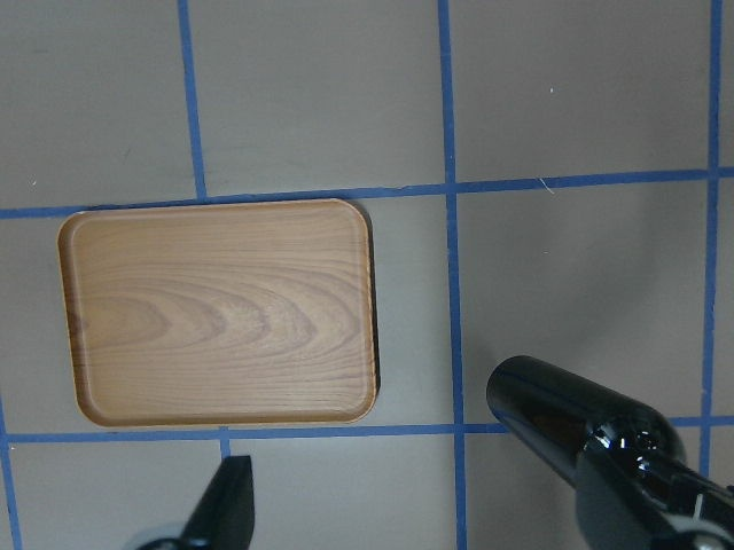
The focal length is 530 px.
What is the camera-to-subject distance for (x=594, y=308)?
1.694ft

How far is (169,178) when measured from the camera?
1.716 ft

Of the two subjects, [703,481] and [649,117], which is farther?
[649,117]

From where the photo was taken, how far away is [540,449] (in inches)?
14.95

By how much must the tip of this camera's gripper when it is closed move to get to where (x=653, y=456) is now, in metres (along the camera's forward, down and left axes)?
(0.150, 0.048, -0.153)

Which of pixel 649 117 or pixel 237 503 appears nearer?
pixel 237 503

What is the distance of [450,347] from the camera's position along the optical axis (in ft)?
1.735

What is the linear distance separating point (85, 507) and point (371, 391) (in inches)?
13.33

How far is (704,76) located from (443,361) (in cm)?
35.9

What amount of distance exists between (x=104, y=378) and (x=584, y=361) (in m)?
0.487

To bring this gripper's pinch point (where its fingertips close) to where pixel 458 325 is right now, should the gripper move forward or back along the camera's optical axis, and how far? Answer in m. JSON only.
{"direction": "forward", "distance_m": 0.365}

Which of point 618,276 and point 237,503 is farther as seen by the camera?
point 618,276

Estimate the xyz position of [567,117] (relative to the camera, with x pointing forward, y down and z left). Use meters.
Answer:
(0.496, -0.149, -0.184)

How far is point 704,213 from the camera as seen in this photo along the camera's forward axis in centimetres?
50.0

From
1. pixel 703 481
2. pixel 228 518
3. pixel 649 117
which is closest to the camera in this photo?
pixel 228 518

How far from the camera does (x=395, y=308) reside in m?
0.527

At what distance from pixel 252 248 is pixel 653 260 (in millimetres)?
387

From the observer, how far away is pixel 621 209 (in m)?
0.503

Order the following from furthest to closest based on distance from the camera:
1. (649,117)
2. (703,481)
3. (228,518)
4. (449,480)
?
(449,480), (649,117), (703,481), (228,518)

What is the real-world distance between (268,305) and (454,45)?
30.5 cm

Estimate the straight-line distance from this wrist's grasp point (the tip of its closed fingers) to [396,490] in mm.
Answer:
424

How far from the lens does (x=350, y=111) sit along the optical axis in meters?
0.505

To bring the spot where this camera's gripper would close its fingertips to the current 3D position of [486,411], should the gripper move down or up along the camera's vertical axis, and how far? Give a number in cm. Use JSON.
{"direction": "down", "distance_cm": 7.8}

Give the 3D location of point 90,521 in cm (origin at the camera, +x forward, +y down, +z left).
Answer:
(57.5, 26.6, 30.4)

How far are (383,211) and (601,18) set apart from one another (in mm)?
264

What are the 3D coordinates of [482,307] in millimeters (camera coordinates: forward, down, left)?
(522, 30, -110)

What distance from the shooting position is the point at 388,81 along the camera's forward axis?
1.641 feet
